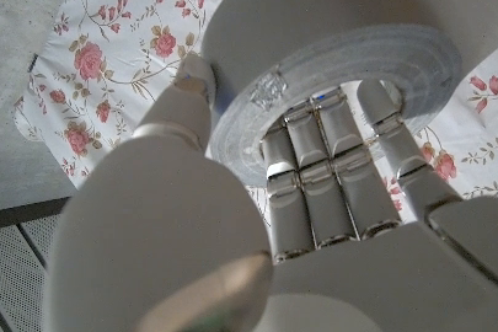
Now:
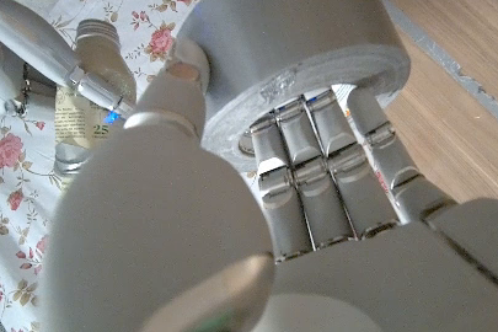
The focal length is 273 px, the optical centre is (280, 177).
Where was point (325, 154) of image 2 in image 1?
moved
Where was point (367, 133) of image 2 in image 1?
moved
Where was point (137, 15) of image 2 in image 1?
out of view
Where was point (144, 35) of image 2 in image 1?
out of view
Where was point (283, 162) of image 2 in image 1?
moved
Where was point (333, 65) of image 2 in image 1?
moved
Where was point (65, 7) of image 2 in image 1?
out of view
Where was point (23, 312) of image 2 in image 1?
hidden
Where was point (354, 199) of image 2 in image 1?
moved
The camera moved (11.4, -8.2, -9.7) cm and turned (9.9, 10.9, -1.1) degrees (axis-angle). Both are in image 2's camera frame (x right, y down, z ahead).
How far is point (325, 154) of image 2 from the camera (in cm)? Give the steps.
Match in image 1: it moved, so can't triangulate
Depth by eye ≈ 11.7 cm
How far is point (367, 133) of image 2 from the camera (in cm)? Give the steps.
Match in image 1: it moved, so can't triangulate
Depth by eye ≈ 12.2 cm
